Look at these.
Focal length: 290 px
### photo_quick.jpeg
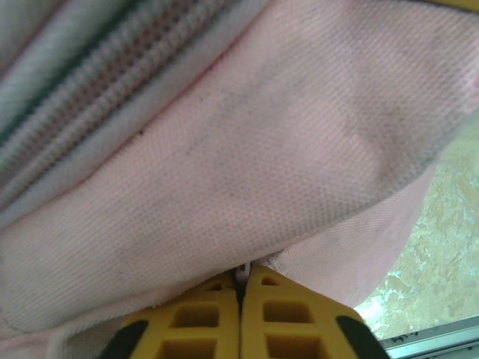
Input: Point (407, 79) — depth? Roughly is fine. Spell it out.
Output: Five centimetres
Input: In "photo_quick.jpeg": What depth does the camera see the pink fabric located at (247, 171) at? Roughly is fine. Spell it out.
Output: Six centimetres
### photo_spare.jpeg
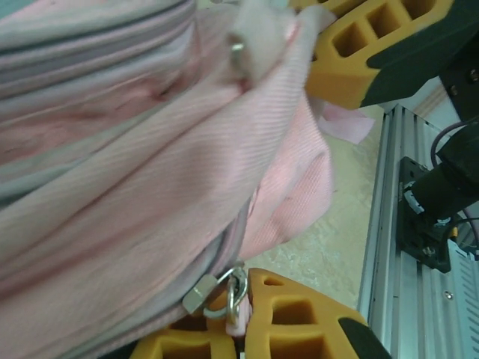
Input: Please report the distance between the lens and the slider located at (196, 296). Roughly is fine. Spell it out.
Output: Six centimetres
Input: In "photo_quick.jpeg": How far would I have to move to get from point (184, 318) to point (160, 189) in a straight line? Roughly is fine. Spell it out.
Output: Four centimetres
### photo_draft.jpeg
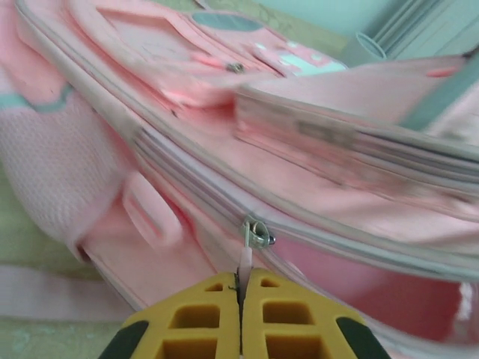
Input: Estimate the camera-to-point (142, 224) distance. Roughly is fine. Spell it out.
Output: Thirteen centimetres
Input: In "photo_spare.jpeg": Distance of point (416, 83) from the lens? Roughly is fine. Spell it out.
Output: Twelve centimetres
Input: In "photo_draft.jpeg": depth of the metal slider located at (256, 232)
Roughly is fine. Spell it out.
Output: Ten centimetres
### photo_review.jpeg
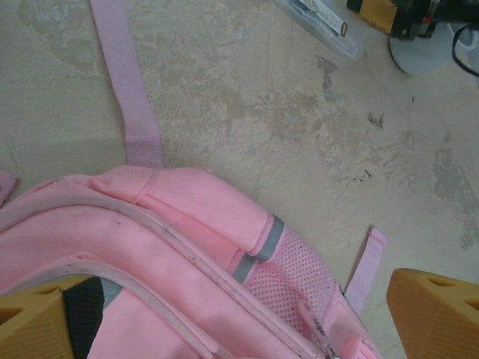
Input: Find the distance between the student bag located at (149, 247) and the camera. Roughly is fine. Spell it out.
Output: Fifteen centimetres
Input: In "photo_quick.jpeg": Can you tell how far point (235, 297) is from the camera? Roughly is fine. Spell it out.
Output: Seven centimetres
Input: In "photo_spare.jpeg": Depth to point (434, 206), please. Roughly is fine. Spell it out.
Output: Thirty-eight centimetres
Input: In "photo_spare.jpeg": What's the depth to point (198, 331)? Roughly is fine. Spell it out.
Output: Six centimetres
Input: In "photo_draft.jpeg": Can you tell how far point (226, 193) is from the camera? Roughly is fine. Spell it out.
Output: Eleven centimetres
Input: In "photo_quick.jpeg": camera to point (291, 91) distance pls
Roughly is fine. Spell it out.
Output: Five centimetres
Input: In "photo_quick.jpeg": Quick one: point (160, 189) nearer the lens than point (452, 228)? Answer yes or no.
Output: Yes
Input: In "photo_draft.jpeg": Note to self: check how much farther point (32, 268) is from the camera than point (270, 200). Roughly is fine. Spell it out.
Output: Seven centimetres
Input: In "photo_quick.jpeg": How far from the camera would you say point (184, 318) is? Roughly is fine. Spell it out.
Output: Seven centimetres
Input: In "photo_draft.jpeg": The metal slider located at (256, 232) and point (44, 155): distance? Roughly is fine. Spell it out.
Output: Thirteen centimetres
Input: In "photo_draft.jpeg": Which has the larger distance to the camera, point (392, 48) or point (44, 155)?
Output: Point (392, 48)
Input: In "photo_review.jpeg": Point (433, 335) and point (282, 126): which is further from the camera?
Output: Point (282, 126)
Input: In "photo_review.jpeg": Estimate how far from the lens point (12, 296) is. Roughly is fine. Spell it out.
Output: Eight centimetres
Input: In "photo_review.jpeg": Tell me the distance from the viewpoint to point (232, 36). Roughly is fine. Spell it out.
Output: Twenty-eight centimetres
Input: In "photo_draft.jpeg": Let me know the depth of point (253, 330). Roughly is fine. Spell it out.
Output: Six centimetres
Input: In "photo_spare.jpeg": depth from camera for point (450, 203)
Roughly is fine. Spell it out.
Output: Thirty-seven centimetres
